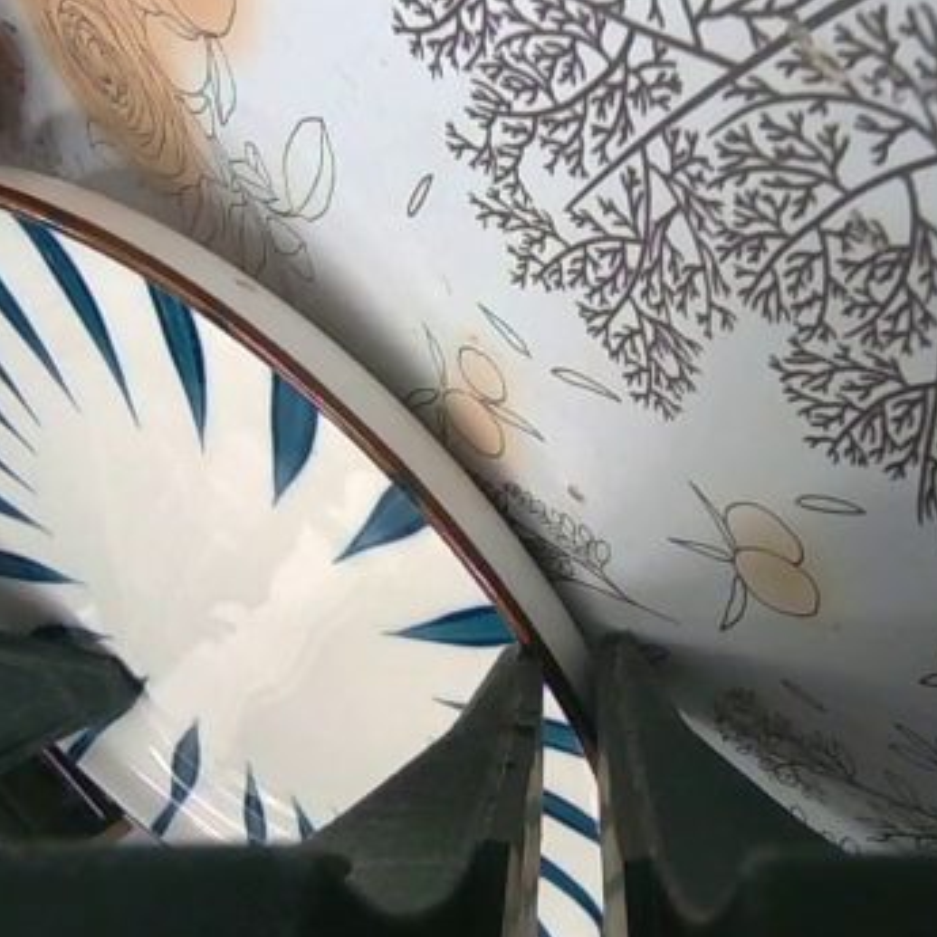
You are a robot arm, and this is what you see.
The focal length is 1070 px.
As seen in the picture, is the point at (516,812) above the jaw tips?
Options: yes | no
no
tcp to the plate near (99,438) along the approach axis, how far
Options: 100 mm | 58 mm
58 mm
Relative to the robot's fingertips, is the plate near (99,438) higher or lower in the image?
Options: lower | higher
higher
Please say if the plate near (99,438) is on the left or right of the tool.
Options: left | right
left
